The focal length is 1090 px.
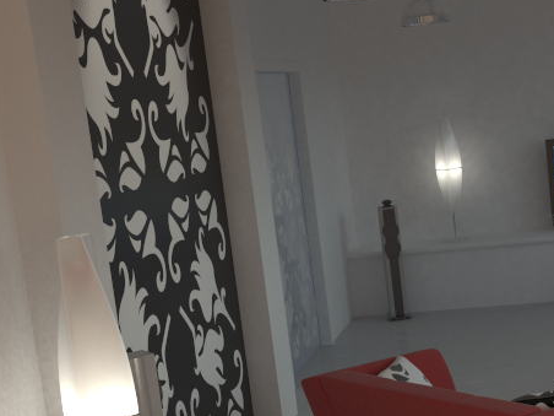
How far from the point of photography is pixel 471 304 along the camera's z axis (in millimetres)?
10705

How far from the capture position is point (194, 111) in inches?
272

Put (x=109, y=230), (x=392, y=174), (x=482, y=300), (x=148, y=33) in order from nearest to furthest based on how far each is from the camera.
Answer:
(x=109, y=230) < (x=148, y=33) < (x=482, y=300) < (x=392, y=174)

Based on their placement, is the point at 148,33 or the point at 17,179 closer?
the point at 17,179

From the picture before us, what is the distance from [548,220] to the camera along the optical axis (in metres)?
11.0

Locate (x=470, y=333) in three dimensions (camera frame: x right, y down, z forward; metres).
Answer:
(1.73, 1.12, 9.60)

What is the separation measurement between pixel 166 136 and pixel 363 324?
4713 mm

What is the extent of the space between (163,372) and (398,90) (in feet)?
19.6

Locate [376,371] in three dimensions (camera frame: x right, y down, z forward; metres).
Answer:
(0.56, 0.91, 6.03)

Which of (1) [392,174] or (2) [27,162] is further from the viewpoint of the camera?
(1) [392,174]

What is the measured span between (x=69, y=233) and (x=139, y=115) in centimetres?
153

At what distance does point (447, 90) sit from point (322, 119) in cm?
150

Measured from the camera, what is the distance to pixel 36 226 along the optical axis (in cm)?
459

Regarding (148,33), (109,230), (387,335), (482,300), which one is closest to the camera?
(109,230)

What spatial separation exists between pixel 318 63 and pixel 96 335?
6621mm

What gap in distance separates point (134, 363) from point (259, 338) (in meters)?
2.34

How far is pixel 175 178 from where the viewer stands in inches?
255

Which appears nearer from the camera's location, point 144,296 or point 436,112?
point 144,296

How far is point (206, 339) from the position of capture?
670cm

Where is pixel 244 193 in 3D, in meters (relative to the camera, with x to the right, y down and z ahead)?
(-0.21, -0.10, 7.28)

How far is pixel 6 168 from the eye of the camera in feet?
15.1

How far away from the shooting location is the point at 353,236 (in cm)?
1138

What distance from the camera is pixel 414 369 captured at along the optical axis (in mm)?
6001
